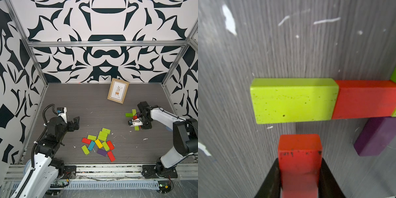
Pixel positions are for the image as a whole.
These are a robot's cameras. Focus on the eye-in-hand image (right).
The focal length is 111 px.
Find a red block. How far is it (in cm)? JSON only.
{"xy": [299, 149], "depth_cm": 6.8}
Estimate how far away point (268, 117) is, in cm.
8.1
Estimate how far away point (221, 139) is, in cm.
10.4
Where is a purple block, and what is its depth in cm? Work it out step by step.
Location: (379, 137)
Edge pixels: (366, 122), (390, 142)
Size in pixels = sqrt((390 - 366)**2 + (142 - 122)**2) = 31 px
Real size ~ 3.3 cm
Distance from the camera = focal length * real size / size in pixels = 111 * 3.3 / 31 = 11.8 cm
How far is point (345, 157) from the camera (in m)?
0.149
